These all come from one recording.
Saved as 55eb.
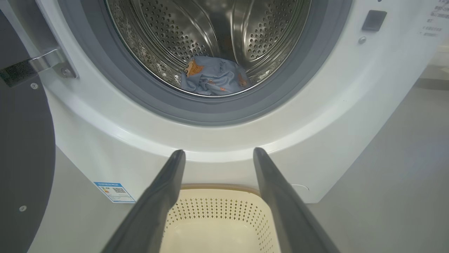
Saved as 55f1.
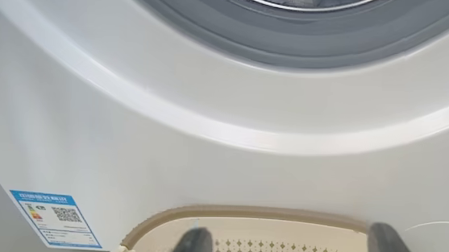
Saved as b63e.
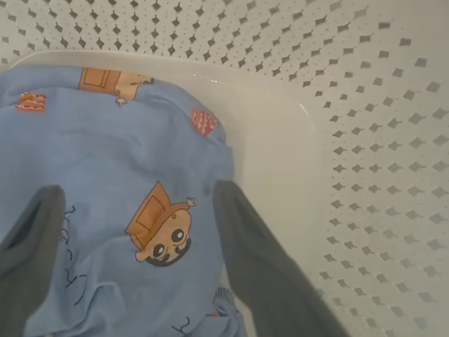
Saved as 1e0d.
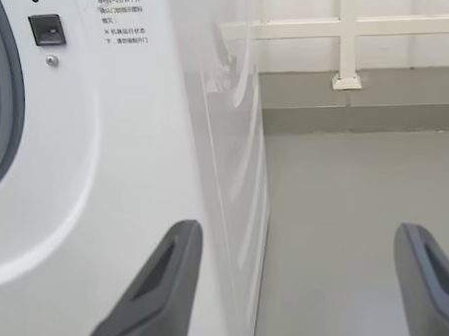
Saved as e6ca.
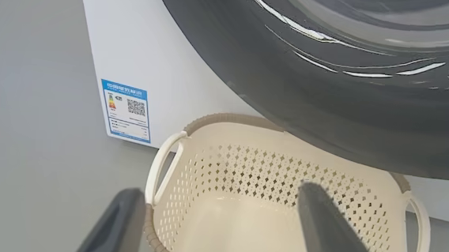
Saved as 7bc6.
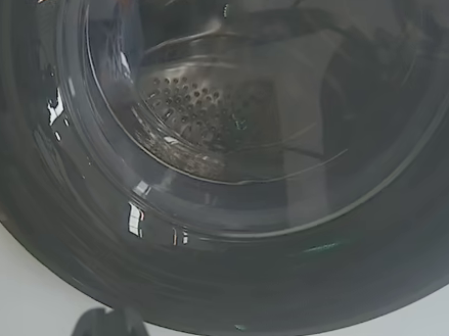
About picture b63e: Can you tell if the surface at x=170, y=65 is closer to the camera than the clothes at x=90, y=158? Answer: no
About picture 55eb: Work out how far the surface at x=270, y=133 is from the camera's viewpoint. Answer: Maybe 11.7 in.
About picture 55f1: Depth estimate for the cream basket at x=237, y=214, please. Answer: I'd estimate 15.4 in.
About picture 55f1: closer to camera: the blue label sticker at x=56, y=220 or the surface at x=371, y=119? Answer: I'd say the surface at x=371, y=119.
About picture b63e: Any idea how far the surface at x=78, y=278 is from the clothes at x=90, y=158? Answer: Best guess: 2.4 in.
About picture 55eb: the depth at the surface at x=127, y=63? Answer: 9.6 in or so.
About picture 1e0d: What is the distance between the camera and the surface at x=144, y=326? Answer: I'd say 2.8 in.
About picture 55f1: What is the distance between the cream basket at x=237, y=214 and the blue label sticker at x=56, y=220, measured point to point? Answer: The distance is about 7.9 in.
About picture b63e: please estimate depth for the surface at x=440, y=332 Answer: Maybe 6.7 in.
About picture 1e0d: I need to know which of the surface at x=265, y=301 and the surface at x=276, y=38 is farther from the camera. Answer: It would be the surface at x=276, y=38.
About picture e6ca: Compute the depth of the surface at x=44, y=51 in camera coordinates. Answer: It's about 29.1 in away.
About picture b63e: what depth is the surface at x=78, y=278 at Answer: About 7.3 in from the camera.
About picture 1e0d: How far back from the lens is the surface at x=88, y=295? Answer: 17.8 in or so.
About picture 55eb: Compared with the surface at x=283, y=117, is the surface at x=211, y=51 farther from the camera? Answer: yes
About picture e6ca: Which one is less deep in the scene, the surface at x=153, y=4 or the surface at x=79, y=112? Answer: The surface at x=153, y=4 is closest.
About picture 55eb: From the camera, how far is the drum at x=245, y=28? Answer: I'd say 18.6 in.
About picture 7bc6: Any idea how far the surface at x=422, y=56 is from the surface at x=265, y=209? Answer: I'd say 6.2 in.
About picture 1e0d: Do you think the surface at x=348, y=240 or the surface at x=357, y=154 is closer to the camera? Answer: I'd say the surface at x=348, y=240.
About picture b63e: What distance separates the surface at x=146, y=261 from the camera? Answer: Around 7.8 in.
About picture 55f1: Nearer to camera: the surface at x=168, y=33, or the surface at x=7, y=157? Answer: the surface at x=168, y=33
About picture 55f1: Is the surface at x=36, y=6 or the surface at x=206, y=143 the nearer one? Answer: The surface at x=36, y=6 is closest.
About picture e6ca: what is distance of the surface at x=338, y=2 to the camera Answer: Roughly 14.2 in from the viewpoint.
